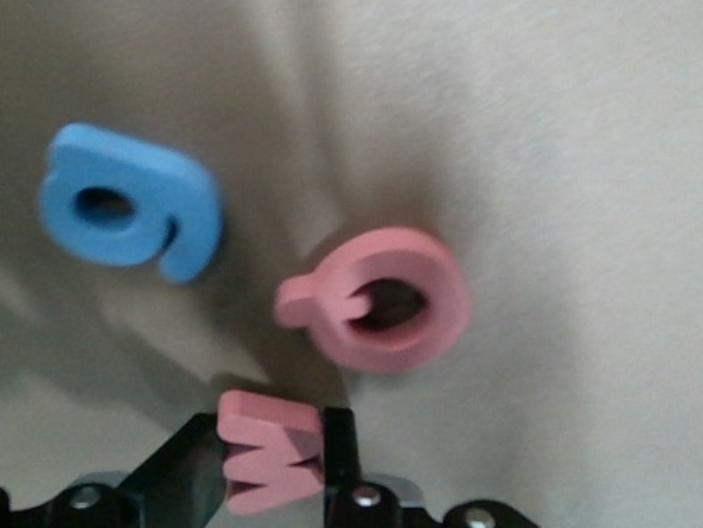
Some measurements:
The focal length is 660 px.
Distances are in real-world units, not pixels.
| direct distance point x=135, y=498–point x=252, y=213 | 56 mm. |
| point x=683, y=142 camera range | 126 mm. |
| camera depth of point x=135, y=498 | 117 mm. |
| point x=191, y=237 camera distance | 120 mm. |
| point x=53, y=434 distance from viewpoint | 155 mm. |
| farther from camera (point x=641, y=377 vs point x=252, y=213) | Point x=641, y=377. |
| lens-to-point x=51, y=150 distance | 108 mm. |
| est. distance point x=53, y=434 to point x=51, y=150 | 79 mm. |
